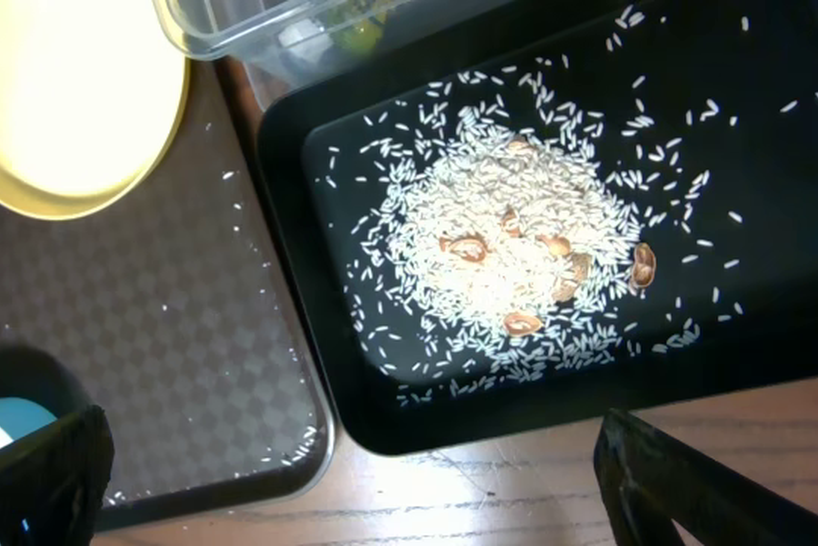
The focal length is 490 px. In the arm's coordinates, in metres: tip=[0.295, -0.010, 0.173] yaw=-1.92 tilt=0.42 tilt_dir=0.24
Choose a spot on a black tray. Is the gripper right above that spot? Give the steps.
Black tray: at (764, 67)
Spot straight below the gripper: (427, 308)
Gap right in the image ≈ 0.148 m
Gap up in the image ≈ 0.117 m
Image right, in the arm's axes = (cos(yaw), sin(yaw)) = (cos(-1.92), sin(-1.92)) = (-0.342, -0.940)
Image up, in the arm's axes = (-sin(yaw), cos(yaw)) = (0.940, -0.342)
Move = gap right · image right + gap up · image up = 0.148 · (-0.342, -0.940) + 0.117 · (0.940, -0.342) = (0.059, -0.179) m
New position = tip + move = (0.295, -0.010) + (0.059, -0.179) = (0.354, -0.189) m
Distance to move = √(0.059² + (-0.179)²) = 0.188 m
Lined up (within 0.02 m)? 0.188 ≥ 0.02, so no
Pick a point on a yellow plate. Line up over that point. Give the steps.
Yellow plate: at (59, 73)
Spot straight below the gripper: (427, 308)
Gap right in the image ≈ -0.232 m
Gap up in the image ≈ 0.139 m
Image right, in the arm's axes = (cos(yaw), sin(yaw)) = (cos(-1.92), sin(-1.92)) = (-0.342, -0.940)
Image up, in the arm's axes = (-sin(yaw), cos(yaw)) = (0.940, -0.342)
Move = gap right · image right + gap up · image up = -0.232 · (-0.342, -0.940) + 0.139 · (0.940, -0.342) = (0.210, 0.171) m
New position = tip + move = (0.295, -0.010) + (0.210, 0.171) = (0.505, 0.161) m
Distance to move = √(0.210² + 0.171²) = 0.271 m
Lined up before moving (within 0.02 m)? 0.271 ≥ 0.02, so no
